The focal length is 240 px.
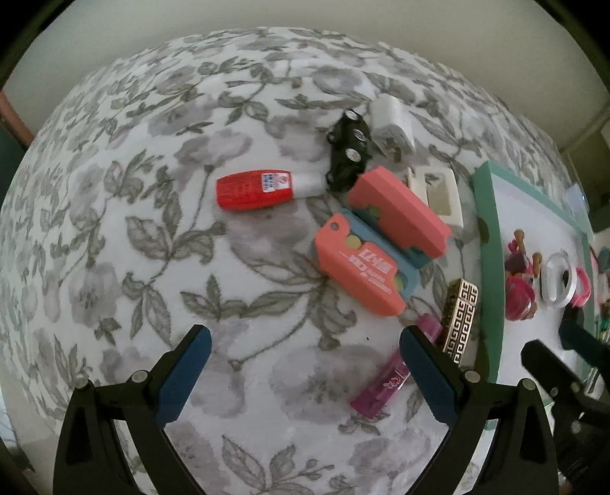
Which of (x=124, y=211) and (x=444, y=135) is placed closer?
(x=124, y=211)

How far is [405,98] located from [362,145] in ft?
0.45

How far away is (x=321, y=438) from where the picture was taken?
124mm

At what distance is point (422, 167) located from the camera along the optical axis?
0.15 metres

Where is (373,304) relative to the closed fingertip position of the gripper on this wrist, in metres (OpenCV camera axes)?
(0.042, -0.010, 0.003)

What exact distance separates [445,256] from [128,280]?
246 millimetres

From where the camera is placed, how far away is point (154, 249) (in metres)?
0.15

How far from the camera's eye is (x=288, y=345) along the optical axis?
139 mm

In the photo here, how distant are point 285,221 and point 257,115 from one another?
115mm

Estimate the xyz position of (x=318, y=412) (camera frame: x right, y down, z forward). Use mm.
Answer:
(10, 98, 129)

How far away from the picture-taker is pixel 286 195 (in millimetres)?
150

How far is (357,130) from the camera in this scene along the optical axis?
148mm

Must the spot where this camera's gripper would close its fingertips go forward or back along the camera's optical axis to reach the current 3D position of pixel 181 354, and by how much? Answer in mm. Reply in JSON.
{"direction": "back", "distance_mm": 51}

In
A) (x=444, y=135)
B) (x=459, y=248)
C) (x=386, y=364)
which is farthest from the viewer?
(x=444, y=135)

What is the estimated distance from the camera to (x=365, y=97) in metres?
0.20

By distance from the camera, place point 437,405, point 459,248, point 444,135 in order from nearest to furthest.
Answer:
1. point 437,405
2. point 459,248
3. point 444,135

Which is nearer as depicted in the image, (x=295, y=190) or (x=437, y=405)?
(x=437, y=405)

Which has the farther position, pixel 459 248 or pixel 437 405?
pixel 459 248

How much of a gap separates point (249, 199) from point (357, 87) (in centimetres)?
18.2

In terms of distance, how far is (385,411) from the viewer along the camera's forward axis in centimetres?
13.0

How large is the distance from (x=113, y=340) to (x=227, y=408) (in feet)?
0.34

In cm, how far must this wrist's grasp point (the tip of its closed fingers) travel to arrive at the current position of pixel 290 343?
2.0

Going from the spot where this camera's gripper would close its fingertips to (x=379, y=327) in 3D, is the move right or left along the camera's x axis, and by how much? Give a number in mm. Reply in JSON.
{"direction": "right", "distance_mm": 50}

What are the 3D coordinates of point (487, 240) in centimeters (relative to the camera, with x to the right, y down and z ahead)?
(15.2, -1.7, 15.0)

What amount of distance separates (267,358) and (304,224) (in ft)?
0.30

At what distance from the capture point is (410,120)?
0.19 metres

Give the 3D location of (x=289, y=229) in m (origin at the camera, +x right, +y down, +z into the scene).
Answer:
(-0.010, -0.022, 0.158)
